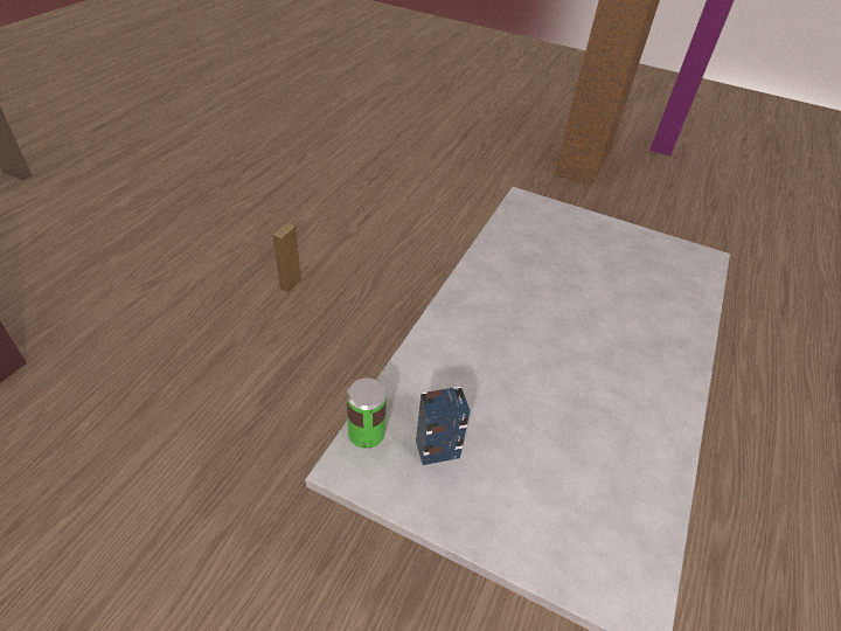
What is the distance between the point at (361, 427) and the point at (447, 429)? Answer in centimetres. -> About 14.6cm
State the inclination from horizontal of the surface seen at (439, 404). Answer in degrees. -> About 0°
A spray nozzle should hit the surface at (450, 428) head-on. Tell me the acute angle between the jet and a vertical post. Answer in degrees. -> About 90°
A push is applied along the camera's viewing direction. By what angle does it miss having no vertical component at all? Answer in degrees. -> About 45°
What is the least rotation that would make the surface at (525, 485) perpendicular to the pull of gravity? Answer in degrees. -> About 0°
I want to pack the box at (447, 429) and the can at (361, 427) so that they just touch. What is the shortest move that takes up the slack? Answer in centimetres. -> About 5.6cm
